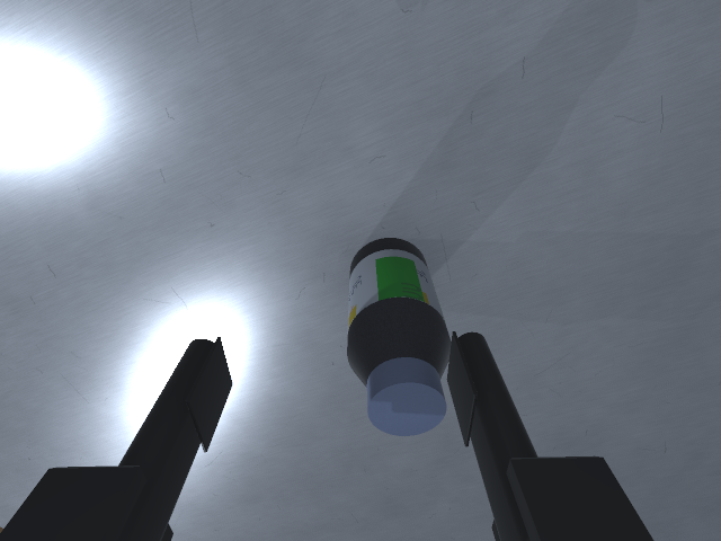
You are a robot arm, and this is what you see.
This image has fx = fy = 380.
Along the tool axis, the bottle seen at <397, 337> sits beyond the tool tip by 17 millimeters.
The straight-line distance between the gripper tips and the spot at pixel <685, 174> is 211 millimeters.
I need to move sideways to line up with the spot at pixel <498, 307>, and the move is 98 millimeters to the right.
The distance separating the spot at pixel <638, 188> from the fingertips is 190 millimeters.
